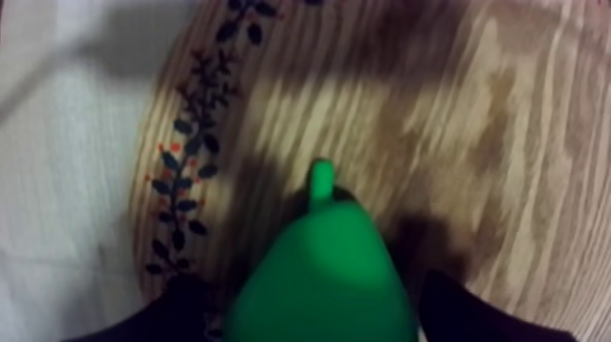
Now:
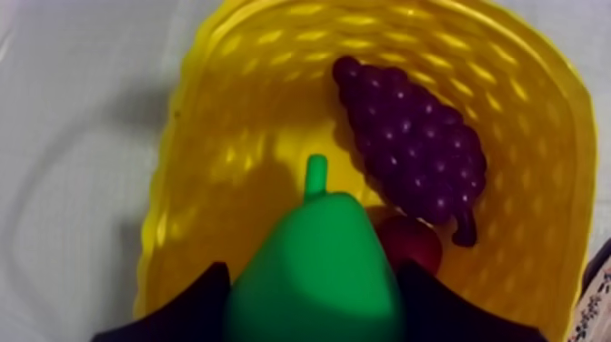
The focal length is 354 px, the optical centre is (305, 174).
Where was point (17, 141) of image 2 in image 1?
out of view
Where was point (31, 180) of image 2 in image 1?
out of view
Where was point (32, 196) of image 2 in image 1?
out of view
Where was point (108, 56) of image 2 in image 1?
out of view
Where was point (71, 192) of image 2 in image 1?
out of view
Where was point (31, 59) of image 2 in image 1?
out of view
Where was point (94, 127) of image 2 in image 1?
out of view
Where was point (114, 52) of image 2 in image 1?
out of view
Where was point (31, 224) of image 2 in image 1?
out of view
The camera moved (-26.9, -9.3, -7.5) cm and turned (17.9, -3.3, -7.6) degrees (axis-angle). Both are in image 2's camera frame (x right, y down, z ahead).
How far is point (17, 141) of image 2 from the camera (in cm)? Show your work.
Same point in image 1: out of view, so can't triangulate
Depth ≈ 27.8 cm
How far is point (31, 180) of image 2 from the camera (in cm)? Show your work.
Same point in image 1: out of view, so can't triangulate
Depth ≈ 27.4 cm
